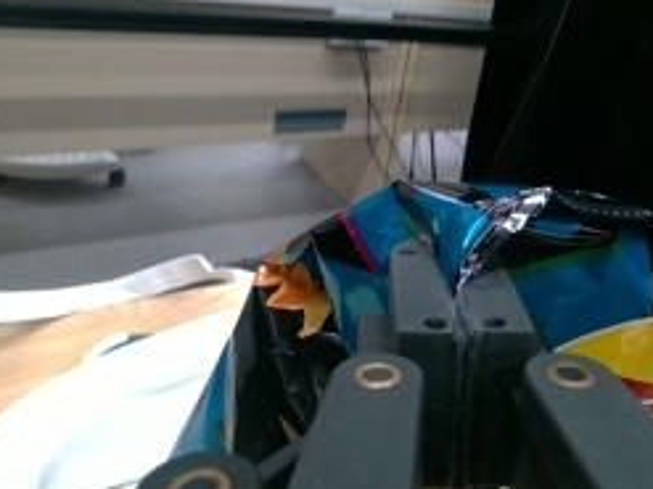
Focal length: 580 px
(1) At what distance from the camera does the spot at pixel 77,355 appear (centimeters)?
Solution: Depth: 44.6 centimeters.
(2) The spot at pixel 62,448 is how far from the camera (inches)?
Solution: 12.6 inches, roughly.
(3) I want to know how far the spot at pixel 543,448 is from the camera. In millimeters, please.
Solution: Around 65 millimeters.
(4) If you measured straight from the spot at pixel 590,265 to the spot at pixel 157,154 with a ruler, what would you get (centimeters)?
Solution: roughly 220.3 centimeters
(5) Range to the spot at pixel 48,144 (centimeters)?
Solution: The depth is 137.6 centimeters.
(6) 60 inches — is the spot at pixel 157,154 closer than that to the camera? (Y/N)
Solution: N
